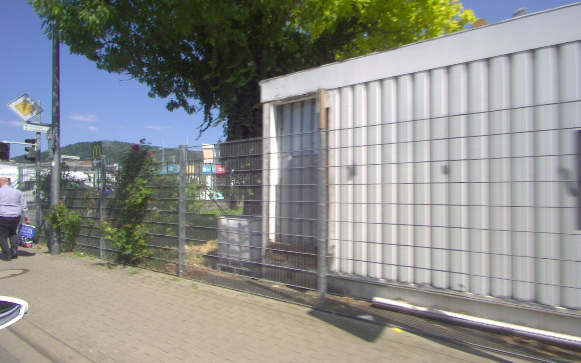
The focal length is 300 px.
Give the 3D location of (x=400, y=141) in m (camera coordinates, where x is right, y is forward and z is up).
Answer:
(1.31, 3.56, 0.52)

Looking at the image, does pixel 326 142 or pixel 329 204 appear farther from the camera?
pixel 329 204

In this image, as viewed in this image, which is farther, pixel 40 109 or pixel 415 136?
pixel 40 109

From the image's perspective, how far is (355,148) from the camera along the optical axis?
331 centimetres

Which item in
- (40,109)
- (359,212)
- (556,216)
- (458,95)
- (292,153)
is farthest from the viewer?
(40,109)

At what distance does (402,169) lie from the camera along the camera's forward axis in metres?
3.49

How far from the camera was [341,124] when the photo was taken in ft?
13.1

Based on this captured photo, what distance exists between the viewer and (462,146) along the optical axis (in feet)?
10.1

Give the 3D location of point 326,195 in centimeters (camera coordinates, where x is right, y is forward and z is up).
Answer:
(44, 364, -10)

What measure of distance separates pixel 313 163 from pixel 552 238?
270cm

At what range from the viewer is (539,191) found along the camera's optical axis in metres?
2.86

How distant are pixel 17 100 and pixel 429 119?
774 centimetres

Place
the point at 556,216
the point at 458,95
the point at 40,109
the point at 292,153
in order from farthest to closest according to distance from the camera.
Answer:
the point at 40,109, the point at 292,153, the point at 458,95, the point at 556,216

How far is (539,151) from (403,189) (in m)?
1.29

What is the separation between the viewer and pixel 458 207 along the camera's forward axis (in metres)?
2.78

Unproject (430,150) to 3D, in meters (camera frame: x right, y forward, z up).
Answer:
(1.59, 3.40, 0.40)

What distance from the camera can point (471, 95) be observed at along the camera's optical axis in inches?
126

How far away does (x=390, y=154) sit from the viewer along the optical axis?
348 cm

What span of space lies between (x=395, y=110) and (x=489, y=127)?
986 millimetres

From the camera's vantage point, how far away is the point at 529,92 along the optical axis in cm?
289

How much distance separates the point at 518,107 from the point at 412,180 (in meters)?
1.20

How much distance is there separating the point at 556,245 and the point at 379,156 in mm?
1867

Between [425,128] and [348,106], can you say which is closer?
[425,128]
